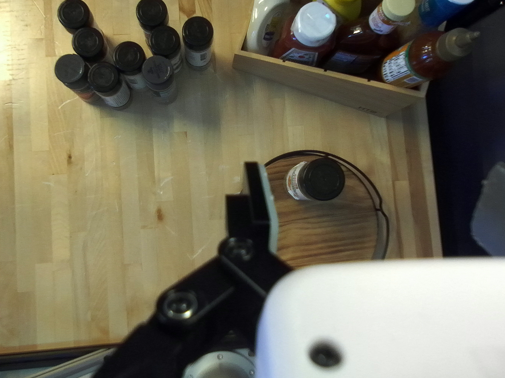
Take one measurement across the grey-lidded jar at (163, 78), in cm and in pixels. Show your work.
Real span ≈ 3.9 cm
Edge pixels: (146, 84), (173, 75)
Span in pixels = √((173 - 146)² + (84 - 75)²) = 28 px
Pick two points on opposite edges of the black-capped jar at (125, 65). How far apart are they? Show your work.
Real span ≈ 3.8 cm
Edge pixels: (115, 65), (142, 65)
Span in pixels = 142 - 115 = 27 px
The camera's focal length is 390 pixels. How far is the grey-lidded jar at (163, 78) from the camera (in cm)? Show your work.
Depth = focal length × real span / span in pixels = 390 × 3.9 / 28 = 54.3 cm
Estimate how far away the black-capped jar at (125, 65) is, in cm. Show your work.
Depth = focal length × real span / span in pixels = 390 × 3.8 / 27 = 54.9 cm
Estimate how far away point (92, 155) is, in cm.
64.1
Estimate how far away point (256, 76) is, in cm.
66.0
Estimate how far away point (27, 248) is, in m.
0.626
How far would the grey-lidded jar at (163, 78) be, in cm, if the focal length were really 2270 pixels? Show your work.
Depth = focal length × real span / span in pixels = 2270 × 3.9 / 28 = 316.2 cm
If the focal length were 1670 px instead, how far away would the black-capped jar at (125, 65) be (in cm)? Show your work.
Depth = focal length × real span / span in pixels = 1670 × 3.8 / 27 = 235.0 cm
